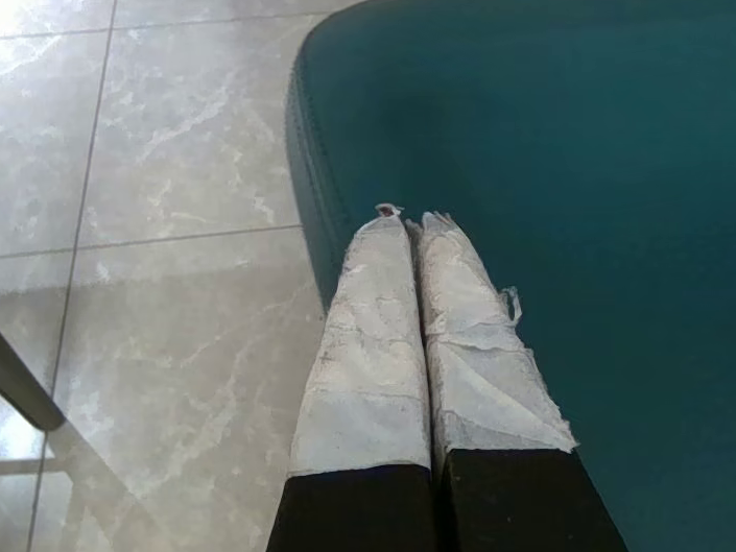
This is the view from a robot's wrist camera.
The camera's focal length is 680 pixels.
point (259, 315)/point (281, 24) farther from lens: point (281, 24)
point (644, 23) depth (cm): 26.8
point (242, 444)/point (31, 23) farther from lens: point (31, 23)
3D dist point (123, 63) to point (644, 23) (cm): 121.0
camera depth of point (123, 63) (cm): 128.1
point (323, 62) camera distance (cm): 26.3
